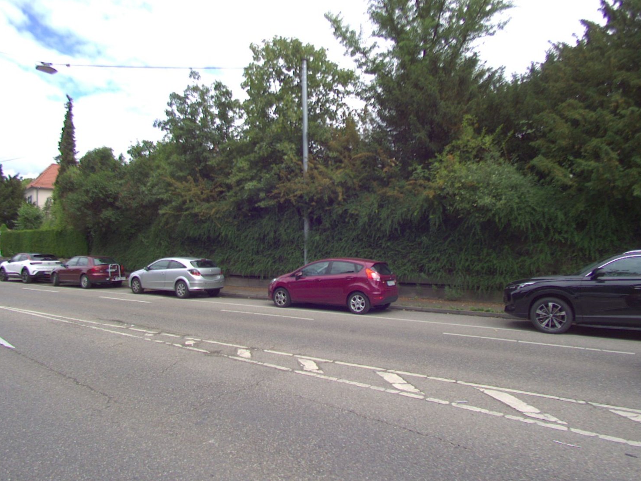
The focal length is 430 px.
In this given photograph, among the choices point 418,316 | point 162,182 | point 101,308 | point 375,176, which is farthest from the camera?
point 162,182

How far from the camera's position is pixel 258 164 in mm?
17569

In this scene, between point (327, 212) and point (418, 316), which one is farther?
point (327, 212)

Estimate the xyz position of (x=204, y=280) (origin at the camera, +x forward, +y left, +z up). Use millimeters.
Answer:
(14908, 4044, -1368)

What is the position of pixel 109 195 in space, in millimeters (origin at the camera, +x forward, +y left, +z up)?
(20366, 10215, 2115)

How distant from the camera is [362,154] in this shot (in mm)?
14046

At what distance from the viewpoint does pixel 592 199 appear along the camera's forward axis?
37.8 ft

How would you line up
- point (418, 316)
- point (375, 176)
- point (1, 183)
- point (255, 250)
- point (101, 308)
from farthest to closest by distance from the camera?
1. point (1, 183)
2. point (255, 250)
3. point (375, 176)
4. point (101, 308)
5. point (418, 316)

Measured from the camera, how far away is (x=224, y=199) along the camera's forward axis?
60.7 feet

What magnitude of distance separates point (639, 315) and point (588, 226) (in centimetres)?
396

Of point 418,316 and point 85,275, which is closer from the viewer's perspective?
point 418,316

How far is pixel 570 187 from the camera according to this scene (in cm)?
1145

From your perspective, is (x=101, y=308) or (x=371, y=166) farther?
(x=371, y=166)

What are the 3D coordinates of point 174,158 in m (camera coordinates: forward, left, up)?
(18.27, 6.26, 3.41)

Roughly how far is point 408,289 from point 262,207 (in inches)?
285

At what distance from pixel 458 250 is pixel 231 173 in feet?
32.2

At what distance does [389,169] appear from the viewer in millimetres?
13970

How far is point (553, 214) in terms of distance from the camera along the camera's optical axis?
38.9ft

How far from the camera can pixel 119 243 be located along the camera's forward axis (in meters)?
22.4

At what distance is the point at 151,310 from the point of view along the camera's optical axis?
11389mm

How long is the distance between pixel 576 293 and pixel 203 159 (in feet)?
48.3

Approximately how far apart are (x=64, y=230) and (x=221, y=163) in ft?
43.9

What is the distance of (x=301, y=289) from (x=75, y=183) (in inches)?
665
